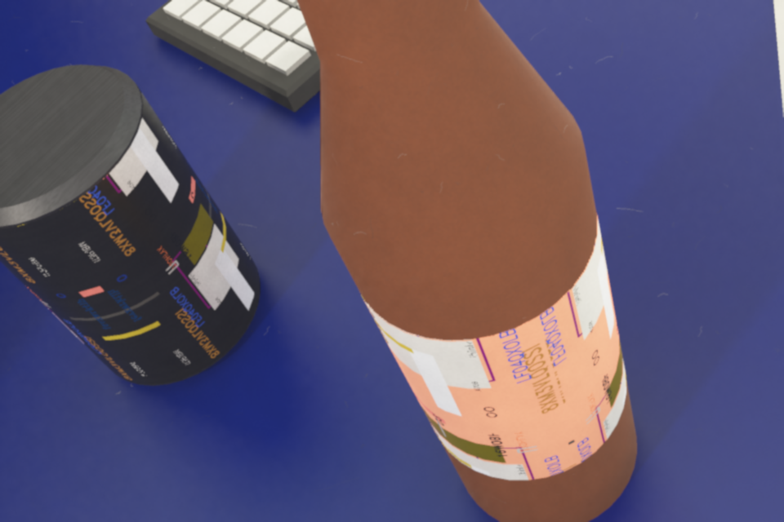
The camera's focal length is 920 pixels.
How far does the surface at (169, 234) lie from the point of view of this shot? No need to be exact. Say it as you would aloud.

Thirty-two centimetres

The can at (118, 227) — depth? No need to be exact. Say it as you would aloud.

Thirty centimetres

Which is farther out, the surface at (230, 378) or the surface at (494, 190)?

The surface at (230, 378)

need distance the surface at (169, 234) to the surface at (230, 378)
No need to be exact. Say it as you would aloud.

Seven centimetres

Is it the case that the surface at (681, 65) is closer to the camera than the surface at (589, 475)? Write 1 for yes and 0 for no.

0

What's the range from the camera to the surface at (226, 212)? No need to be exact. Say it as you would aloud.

Forty-two centimetres

